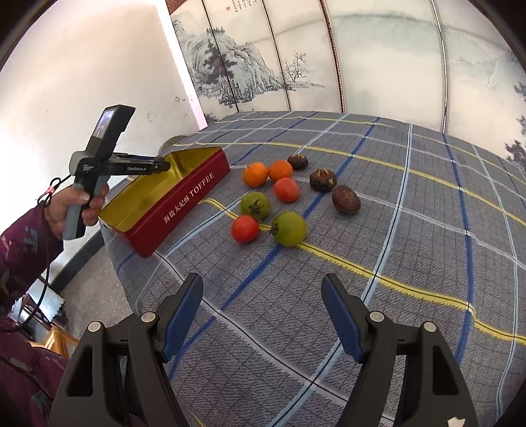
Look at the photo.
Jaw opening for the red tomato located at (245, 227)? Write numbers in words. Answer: thirty-one millimetres
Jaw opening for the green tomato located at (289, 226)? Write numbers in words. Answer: thirty-six millimetres
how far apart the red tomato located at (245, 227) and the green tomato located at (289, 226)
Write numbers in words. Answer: forty-eight millimetres
